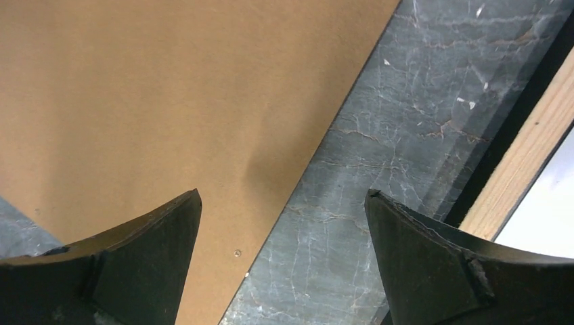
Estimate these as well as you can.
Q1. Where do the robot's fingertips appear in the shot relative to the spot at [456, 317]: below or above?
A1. above

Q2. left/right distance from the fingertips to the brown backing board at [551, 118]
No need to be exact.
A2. 11cm to the right

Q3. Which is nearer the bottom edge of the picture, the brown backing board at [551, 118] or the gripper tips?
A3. the gripper tips

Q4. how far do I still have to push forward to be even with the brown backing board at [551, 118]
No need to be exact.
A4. 1cm

